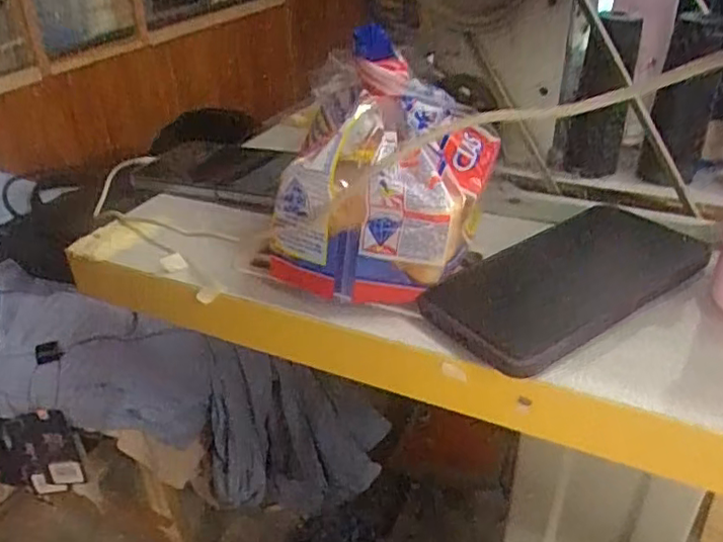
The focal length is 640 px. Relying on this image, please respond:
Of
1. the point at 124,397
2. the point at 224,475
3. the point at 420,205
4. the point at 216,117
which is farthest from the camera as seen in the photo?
the point at 216,117

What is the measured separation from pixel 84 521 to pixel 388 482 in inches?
20.13

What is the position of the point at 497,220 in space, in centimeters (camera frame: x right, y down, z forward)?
(9.1, -3.3, 42.4)

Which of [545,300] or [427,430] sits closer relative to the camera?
[545,300]

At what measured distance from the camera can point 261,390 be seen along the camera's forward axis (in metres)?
0.789

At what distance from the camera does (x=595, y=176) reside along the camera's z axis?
49.2cm

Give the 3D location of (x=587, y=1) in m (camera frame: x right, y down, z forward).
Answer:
(0.151, -0.180, 0.424)

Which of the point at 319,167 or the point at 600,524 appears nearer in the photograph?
the point at 319,167

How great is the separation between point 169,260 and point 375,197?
148 mm

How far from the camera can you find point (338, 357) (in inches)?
13.97

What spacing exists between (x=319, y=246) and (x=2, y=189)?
0.560 m

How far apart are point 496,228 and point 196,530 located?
906 millimetres

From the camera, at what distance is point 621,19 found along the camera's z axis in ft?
1.397

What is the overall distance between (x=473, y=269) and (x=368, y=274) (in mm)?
64

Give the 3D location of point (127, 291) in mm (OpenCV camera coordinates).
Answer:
(-151, 13, 411)

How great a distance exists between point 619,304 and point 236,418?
0.565m

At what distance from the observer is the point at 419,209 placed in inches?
12.40

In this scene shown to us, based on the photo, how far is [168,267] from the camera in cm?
39.3

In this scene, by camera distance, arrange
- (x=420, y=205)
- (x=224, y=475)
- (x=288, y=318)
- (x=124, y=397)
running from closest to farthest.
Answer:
(x=420, y=205) < (x=288, y=318) < (x=124, y=397) < (x=224, y=475)

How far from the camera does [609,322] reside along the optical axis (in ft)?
1.058

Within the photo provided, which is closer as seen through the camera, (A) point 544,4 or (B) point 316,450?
(A) point 544,4

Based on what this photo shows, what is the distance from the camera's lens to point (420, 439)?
113.8cm

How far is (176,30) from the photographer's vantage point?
3.706ft
